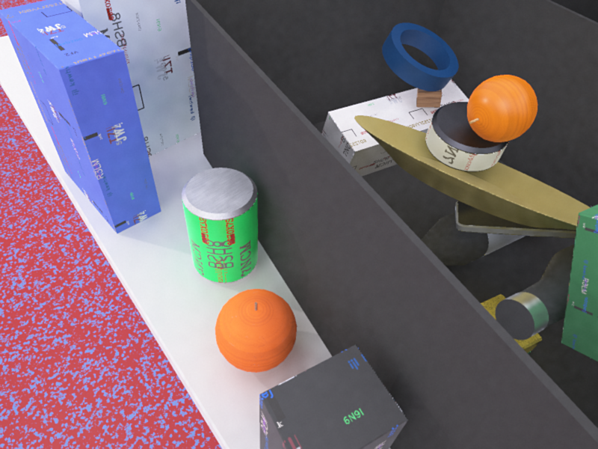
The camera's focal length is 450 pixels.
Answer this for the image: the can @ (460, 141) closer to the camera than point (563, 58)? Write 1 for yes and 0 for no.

1

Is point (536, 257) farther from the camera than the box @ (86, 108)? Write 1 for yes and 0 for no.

1

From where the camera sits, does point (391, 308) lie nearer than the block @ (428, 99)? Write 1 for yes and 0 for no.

1

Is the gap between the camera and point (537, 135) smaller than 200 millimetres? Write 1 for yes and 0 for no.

0

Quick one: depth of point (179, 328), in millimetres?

approximately 459 millimetres

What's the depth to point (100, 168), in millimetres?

approximately 468 millimetres

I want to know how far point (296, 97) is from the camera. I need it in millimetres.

approximately 658 millimetres

